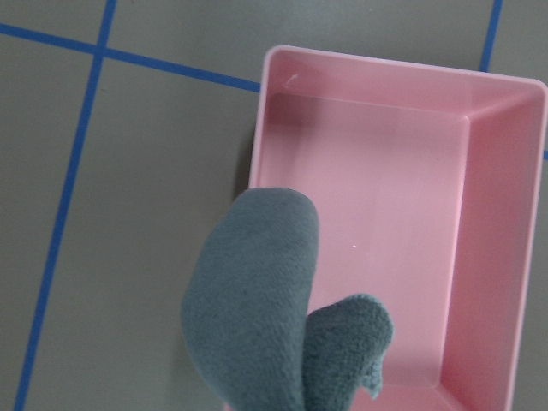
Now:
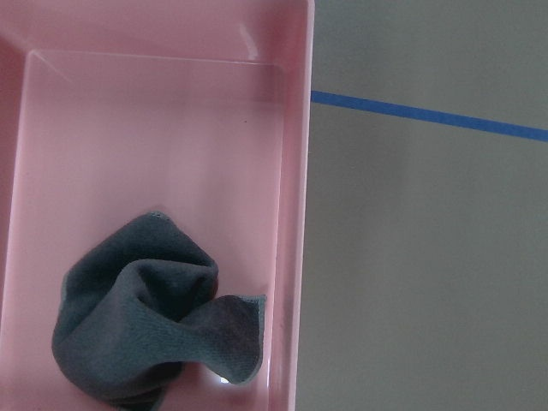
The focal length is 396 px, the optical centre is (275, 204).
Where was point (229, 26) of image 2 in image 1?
[457, 94]
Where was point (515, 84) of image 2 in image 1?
out of view
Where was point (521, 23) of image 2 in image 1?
out of view
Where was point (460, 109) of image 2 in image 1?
out of view
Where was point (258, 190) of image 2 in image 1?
[443, 214]
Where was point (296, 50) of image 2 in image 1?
[508, 119]
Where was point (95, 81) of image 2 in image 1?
[325, 120]
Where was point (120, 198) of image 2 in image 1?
[340, 214]
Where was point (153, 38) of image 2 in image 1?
[387, 94]
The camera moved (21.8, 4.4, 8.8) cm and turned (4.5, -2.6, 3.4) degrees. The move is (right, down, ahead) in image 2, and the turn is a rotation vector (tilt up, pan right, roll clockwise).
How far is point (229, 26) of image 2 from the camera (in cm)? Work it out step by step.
Same point in image 1: (457, 94)
Lens distortion: small
With the camera's turn undone = (457, 94) rotated by (-4.5, 2.6, -3.4) degrees = (469, 114)
Parallax in x = 469 - 229 = 240 px
Pixels from centre = 469 - 275 = 194 px
Depth = (focal length * move right - pixels from centre * move ahead) / parallax = (396 * 21.8 - 194 * 8.8) / 240 = (8632.8 - 1707.2) / 240 = 6925.6 / 240 = 28.9 cm
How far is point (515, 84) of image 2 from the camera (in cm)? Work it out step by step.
Same point in image 1: out of view, so can't triangulate
Depth ≈ 34.8 cm
